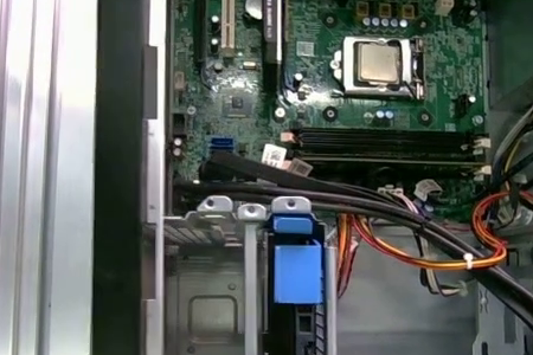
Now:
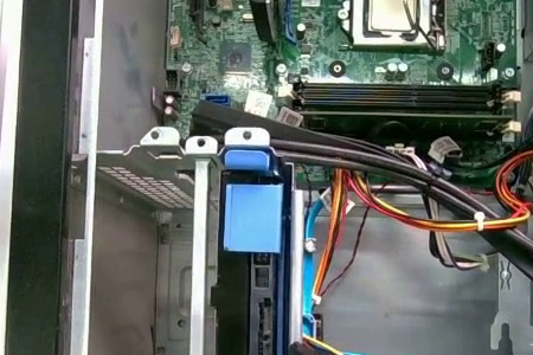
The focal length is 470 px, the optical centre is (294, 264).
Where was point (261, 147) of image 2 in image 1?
[304, 214]
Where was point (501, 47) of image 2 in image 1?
[472, 99]
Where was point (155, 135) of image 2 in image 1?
[211, 203]
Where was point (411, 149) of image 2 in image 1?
[400, 190]
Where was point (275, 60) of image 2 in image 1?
[274, 105]
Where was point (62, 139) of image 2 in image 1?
[136, 212]
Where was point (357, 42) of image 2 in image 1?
[348, 90]
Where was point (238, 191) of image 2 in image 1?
[285, 251]
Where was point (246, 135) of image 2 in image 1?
[291, 203]
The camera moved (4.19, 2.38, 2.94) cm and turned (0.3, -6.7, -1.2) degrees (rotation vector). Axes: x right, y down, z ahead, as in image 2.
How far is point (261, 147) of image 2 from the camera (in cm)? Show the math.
Match in image 1: (304, 214)
Lens distortion: small
Without the rotation = (304, 214) rotated by (-0.3, 6.7, 1.2) degrees = (360, 217)
Parallax in x = 360 - 261 = 99 px
Pixels from centre = 360 - 294 = 66 px
Depth = (focal length * move right - pixels from centre * move ahead) / parallax = (470 * 4.19 - 66 * 2.94) / 99 = (1969.3 - 194.04) / 99 = 1775.26 / 99 = 17.9 cm
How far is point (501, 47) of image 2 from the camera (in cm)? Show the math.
Match in image 1: (472, 99)
Lens distortion: small
Without the rotation = (472, 99) rotated by (-0.3, 6.7, 1.2) degrees = (541, 97)
Parallax in y = 97 - 47 = 50 px
Pixels from centre = 97 - 264 = -167 px
Depth = (focal length * move down - pixels from centre * move ahead) / parallax = (470 * 2.38 - (-167) * 2.94) / 50 = (1118.6 - (-490.98)) / 50 = 1609.58 / 50 = 32.2 cm
